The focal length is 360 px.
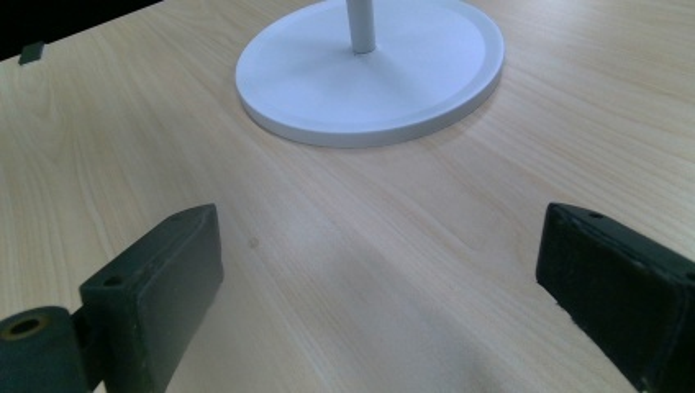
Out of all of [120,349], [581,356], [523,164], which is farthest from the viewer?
[523,164]

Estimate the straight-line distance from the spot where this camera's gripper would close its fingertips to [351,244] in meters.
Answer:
0.070

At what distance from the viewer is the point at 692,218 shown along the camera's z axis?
164 millimetres

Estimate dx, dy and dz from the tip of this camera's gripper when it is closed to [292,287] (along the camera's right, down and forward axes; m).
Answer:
(-0.035, 0.037, 0.057)

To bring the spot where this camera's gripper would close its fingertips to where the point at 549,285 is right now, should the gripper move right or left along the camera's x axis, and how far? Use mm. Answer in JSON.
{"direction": "right", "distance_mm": 44}

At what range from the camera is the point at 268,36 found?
31.6 centimetres

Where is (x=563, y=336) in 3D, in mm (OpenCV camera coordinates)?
(85, 56, 140)

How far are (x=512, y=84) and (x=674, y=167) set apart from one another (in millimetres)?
104

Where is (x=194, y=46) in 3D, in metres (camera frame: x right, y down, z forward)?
(-0.151, -0.148, 0.351)

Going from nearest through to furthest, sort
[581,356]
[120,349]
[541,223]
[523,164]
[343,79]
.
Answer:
[120,349]
[581,356]
[541,223]
[523,164]
[343,79]

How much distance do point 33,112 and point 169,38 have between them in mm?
142

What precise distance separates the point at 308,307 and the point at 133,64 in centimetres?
31.8

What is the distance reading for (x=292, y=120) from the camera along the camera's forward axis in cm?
23.4

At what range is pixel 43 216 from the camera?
0.734 ft

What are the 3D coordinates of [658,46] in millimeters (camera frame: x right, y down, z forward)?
(221, -106, 251)

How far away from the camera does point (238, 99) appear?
280 mm

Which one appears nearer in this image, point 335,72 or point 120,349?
point 120,349

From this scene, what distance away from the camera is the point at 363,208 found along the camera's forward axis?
193 mm

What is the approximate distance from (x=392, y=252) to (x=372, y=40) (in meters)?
0.176

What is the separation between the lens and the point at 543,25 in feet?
0.955

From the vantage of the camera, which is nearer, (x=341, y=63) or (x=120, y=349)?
(x=120, y=349)

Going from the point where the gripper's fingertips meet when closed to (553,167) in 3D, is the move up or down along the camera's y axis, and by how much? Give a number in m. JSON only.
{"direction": "up", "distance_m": 0.022}

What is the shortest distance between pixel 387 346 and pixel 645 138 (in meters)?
0.186

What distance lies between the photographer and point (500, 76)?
0.808 feet

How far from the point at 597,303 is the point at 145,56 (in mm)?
408

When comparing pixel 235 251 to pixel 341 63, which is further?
pixel 341 63

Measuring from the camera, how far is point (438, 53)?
0.263 m
